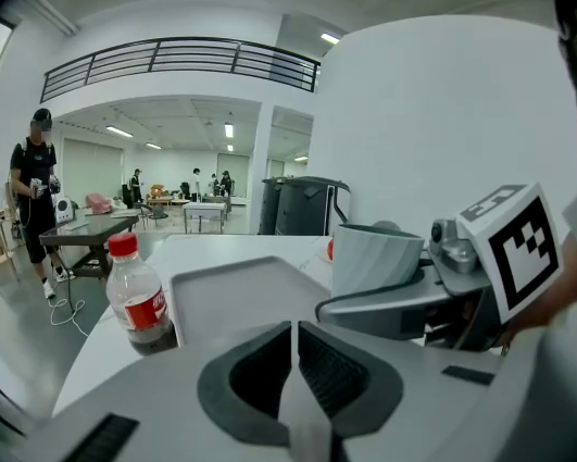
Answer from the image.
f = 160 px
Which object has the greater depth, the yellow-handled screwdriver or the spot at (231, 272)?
Not found
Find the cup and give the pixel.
(376, 261)
